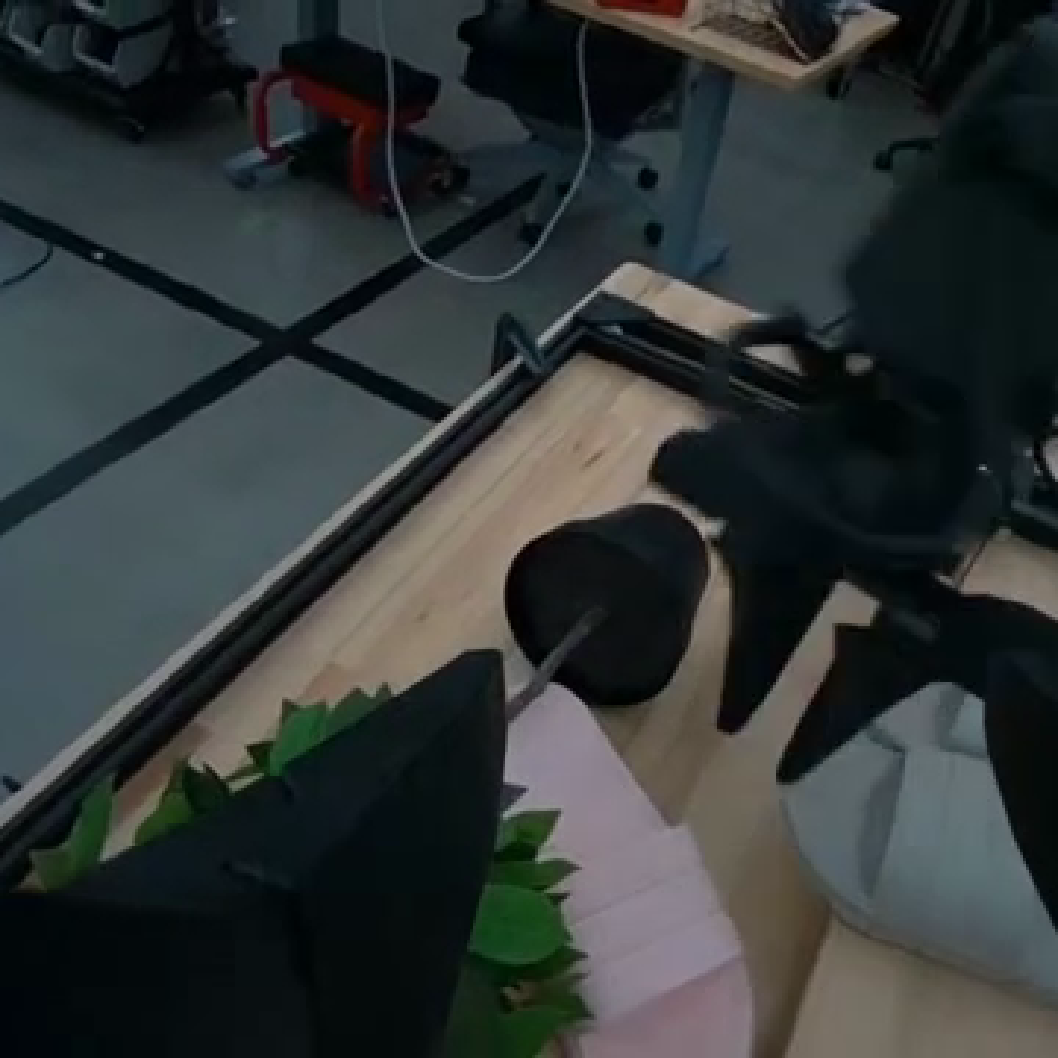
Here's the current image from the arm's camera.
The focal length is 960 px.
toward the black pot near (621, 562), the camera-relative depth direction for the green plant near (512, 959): farther
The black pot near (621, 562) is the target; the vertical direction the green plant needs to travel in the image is up.
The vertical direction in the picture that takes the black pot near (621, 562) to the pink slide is down.
